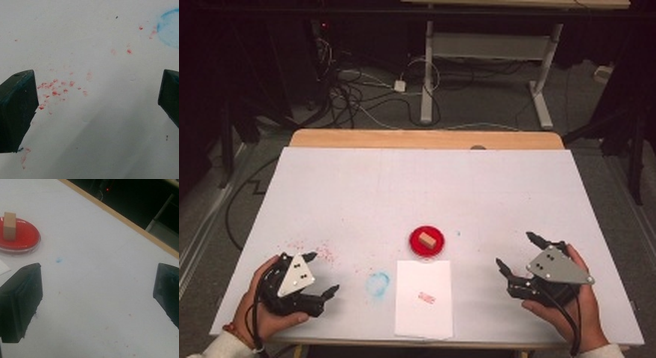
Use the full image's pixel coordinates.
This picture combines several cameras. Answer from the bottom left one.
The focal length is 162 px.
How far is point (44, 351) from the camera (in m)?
0.155
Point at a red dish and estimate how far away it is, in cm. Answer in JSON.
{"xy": [28, 236], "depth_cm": 24.2}
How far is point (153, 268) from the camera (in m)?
0.333
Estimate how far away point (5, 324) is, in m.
0.066
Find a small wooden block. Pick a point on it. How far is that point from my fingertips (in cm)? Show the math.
Where the fingertips would meet: at (98, 280), depth ≈ 11.2 cm
Small wooden block: at (10, 225), depth ≈ 21.0 cm
Ahead = object depth − fingertip depth = 21.0 − 11.2 = 9.8 cm
Right of the fingertips ≈ -10.7 cm
Down from the fingertips ≈ -6.5 cm
Distance = √(ahead² + right² + down²) = √(9.8² + (-10.7)² + (-6.5)²) = 15.9 cm
